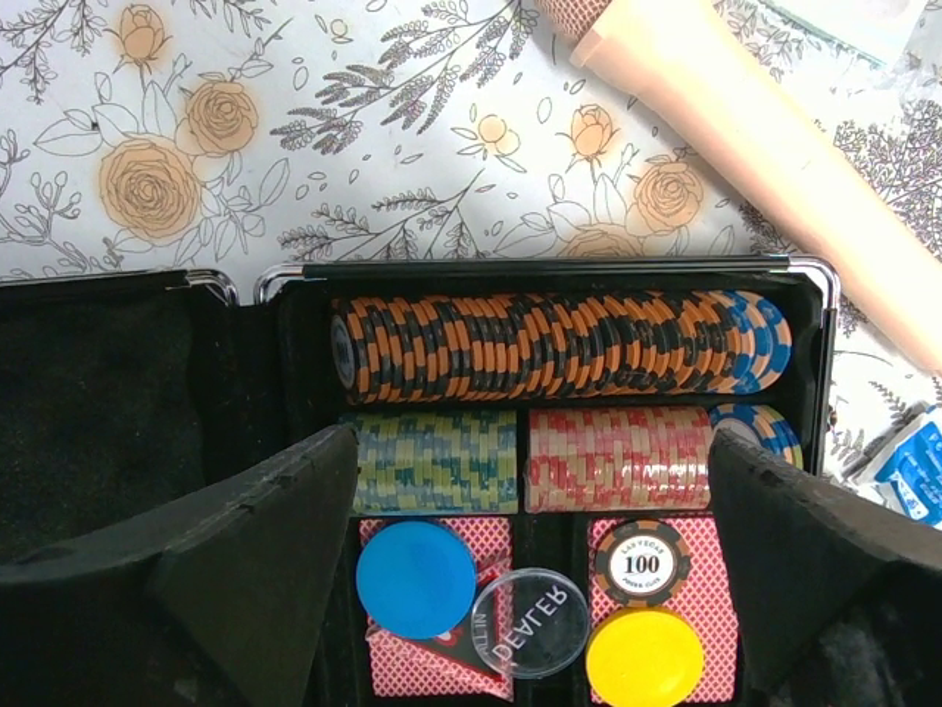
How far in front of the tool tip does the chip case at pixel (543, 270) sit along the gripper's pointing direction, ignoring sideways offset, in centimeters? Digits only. 8.5
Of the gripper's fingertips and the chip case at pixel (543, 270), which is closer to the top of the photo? the chip case at pixel (543, 270)
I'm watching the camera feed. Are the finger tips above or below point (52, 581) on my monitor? above
